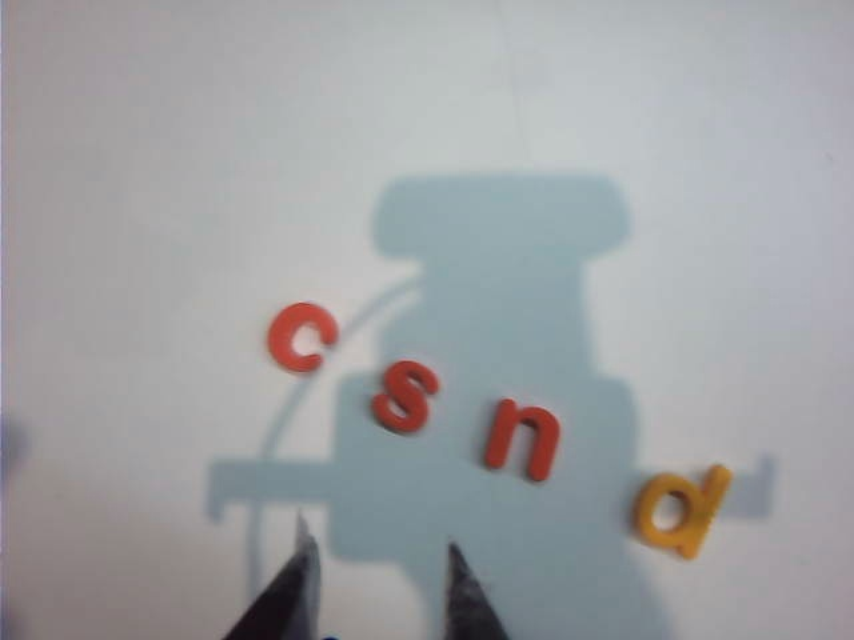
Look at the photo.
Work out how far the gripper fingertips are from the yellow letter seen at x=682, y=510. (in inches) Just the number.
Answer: 6
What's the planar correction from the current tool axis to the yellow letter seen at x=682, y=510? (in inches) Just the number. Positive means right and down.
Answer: [3, 3]
